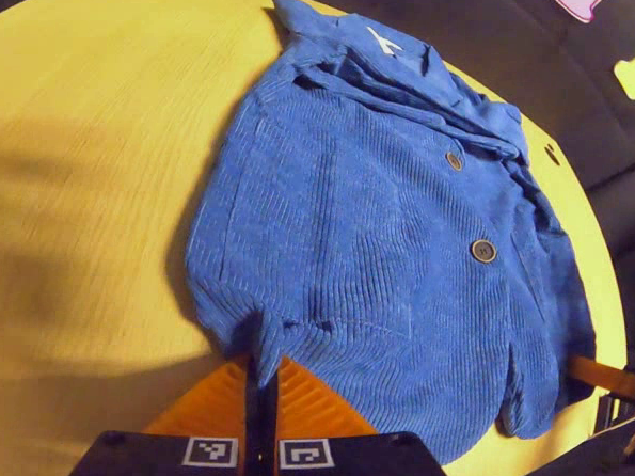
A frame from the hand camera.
foreground pick, pixel (199, 466) vs pixel (200, 342)	pixel (199, 466)
estimated depth of pixel (190, 321) (cm)	12.9
Euclidean distance pixel (339, 320) to pixel (200, 342) (cm)	5.9
Euclidean distance pixel (190, 321) to pixel (165, 353) (cm)	1.9
measured depth of pixel (165, 353) (cm)	12.0
